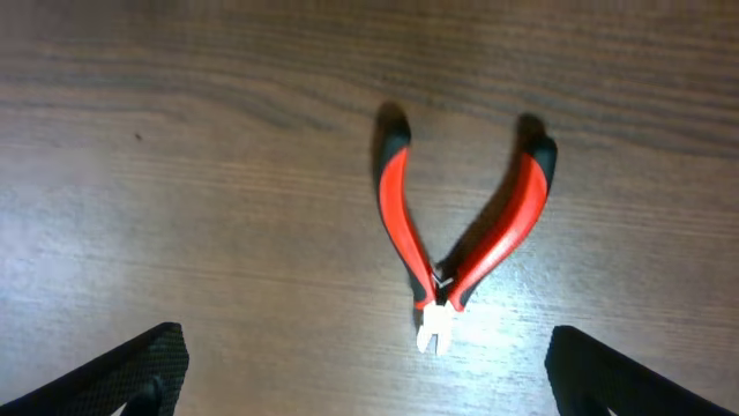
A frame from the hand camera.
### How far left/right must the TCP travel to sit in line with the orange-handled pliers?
2.2 inches to the right

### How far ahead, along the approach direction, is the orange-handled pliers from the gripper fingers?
2.4 inches

